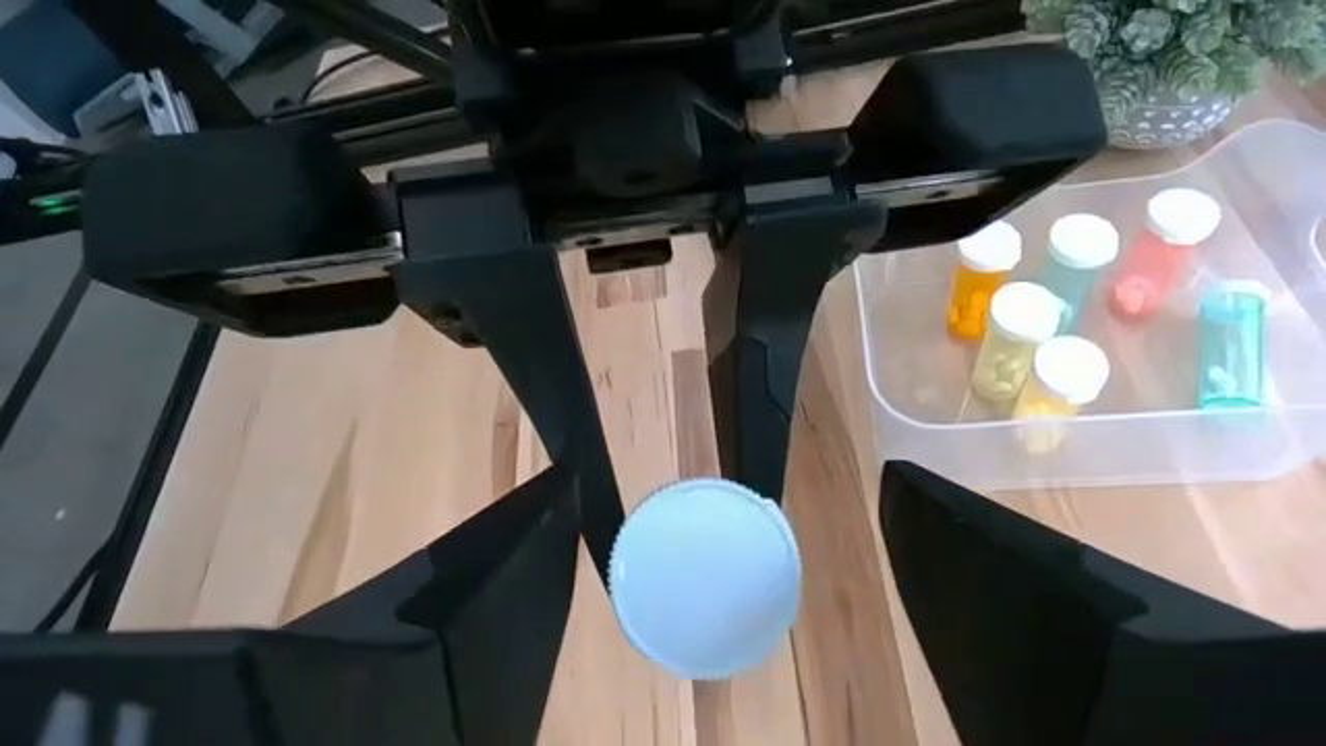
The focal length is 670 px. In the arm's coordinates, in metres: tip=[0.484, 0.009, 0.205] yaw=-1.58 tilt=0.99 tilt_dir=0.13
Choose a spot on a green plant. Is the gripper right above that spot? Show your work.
Green plant: pixel (1194, 48)
Going straight down, the gripper lands at: (805, 697)
Gap right in the picture ≈ 0.205 m
Gap up in the picture ≈ 0.243 m
Picture right, in the arm's axes = (cos(yaw), sin(yaw)) = (cos(-1.58), sin(-1.58)) = (-0.009, -1.000)
Picture up, in the arm's axes = (-sin(yaw), cos(yaw)) = (1.000, -0.009)
Move = gap right × picture right + gap up × picture up = 0.205 × (-0.009, -1.000) + 0.243 × (1.000, -0.009) = (0.241, -0.207) m
Target = tip + move = (0.484, 0.009) + (0.241, -0.207) = (0.725, -0.198) m
Distance to move = √(0.241² + (-0.207)²) = 0.318 m
Lined up (within 0.02 m)? 0.318 ≥ 0.02, so no
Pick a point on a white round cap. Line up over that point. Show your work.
White round cap: pixel (707, 558)
Going straight down, the gripper lands at: (805, 697)
Gap right in the picture ≈ -0.004 m
Gap up in the picture ≈ -0.016 m, after correcting for the viewing angle (in raw pixels, the point is above the landing spot)
Picture right, in the arm's axes = (cos(yaw), sin(yaw)) = (cos(-1.58), sin(-1.58)) = (-0.009, -1.000)
Picture up, in the arm's axes = (-sin(yaw), cos(yaw)) = (1.000, -0.009)
Move = gap right × picture right + gap up × picture up = -0.004 × (-0.009, -1.000) + (-0.016) × (1.000, -0.009) = (-0.016, 0.004) m
Target = tip + move = (0.484, 0.009) + (-0.016, 0.004) = (0.468, 0.013) m
Distance to move = √((-0.016)² + 0.004²) = 0.016 m
Lined up to begin with (within 0.02 m)? 0.016 < 0.02, so yes
